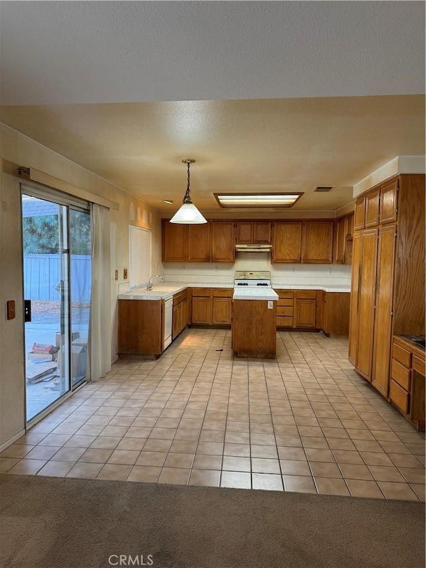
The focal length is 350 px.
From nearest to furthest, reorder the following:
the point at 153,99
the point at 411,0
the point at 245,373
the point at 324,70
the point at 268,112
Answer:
the point at 411,0, the point at 324,70, the point at 153,99, the point at 268,112, the point at 245,373

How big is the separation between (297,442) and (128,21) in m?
2.84

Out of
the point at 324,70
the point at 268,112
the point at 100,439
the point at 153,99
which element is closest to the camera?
the point at 324,70

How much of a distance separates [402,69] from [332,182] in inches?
116

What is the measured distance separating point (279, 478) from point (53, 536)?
1.36 m

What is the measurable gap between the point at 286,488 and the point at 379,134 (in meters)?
2.64

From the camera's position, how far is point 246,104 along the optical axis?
222 centimetres

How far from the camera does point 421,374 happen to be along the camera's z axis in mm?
2803

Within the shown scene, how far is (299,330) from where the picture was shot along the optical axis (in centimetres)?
703

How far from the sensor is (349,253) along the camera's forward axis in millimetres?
6559

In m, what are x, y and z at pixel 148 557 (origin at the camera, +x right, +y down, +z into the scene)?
(-0.31, 1.32, 1.68)

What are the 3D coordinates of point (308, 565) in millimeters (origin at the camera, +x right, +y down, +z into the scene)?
(452, 1332, 1645)

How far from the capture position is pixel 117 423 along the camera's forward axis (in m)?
3.03

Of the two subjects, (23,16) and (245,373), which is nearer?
(23,16)

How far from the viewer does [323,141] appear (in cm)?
288

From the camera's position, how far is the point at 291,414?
10.7ft

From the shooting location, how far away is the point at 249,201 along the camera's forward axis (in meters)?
5.95

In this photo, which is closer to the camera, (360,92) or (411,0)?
(411,0)

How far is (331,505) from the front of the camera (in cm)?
205

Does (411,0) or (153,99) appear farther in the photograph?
(153,99)

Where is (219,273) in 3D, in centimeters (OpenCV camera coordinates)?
(15, -23, 756)

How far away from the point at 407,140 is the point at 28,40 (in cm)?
272

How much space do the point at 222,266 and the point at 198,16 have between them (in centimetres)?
634
